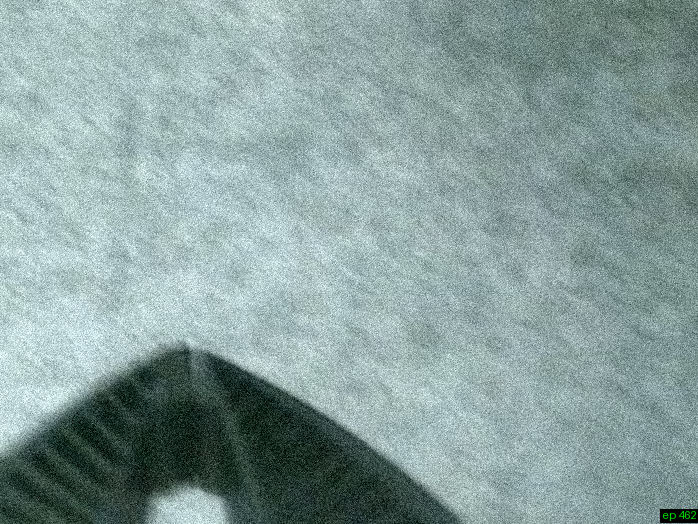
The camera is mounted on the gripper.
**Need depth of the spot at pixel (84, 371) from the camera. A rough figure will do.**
approximately 226 mm

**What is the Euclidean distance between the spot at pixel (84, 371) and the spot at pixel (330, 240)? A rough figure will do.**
approximately 71 mm

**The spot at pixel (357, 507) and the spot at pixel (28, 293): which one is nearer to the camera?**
the spot at pixel (357, 507)

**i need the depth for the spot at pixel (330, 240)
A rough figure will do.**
approximately 225 mm

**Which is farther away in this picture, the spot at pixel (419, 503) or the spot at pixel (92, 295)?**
the spot at pixel (92, 295)

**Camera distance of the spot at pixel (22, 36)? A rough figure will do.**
approximately 206 mm

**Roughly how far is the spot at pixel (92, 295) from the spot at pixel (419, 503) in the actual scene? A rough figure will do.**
approximately 143 mm

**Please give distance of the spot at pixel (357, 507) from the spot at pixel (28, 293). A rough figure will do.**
approximately 147 mm

